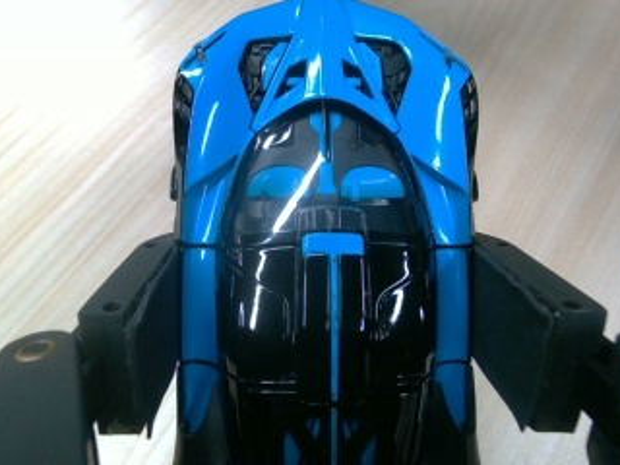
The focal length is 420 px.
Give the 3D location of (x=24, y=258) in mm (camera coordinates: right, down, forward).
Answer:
(-118, 11, 165)

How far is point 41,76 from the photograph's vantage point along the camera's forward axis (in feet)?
0.644

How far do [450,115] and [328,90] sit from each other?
2.5 cm

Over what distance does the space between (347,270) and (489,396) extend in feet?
0.384

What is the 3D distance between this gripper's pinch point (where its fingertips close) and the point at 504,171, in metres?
0.120

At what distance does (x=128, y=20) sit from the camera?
21.2 centimetres

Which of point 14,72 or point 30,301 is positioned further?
point 14,72

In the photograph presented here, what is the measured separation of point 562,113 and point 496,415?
0.466ft

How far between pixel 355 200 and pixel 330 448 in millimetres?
44

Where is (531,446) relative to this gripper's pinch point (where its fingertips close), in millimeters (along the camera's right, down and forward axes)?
(76, 68, 39)

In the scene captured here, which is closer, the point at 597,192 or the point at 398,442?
the point at 398,442

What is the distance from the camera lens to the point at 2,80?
0.194 m

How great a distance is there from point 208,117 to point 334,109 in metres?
0.025

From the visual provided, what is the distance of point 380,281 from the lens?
0.250ft

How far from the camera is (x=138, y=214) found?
175 mm

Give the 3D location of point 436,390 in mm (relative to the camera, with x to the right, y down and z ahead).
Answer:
(23, 29, 80)

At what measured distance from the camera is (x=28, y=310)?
0.158 m

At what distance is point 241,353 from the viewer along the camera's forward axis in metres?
0.073

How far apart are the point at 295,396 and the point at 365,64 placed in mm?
66

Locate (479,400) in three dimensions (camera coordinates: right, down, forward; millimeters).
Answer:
(61, 61, 157)

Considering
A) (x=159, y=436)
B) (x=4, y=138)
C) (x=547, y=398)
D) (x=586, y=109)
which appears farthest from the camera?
(x=586, y=109)

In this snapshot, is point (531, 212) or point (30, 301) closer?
point (30, 301)

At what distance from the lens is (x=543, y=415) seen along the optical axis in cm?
6.8

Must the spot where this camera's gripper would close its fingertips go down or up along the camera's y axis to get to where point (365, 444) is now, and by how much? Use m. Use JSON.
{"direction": "down", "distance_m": 0.029}

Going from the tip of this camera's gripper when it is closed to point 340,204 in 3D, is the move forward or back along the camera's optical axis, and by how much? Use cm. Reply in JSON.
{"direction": "back", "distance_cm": 3.4}

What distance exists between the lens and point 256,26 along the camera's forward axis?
0.288 ft

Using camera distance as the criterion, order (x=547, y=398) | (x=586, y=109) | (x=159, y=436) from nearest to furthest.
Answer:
1. (x=547, y=398)
2. (x=159, y=436)
3. (x=586, y=109)
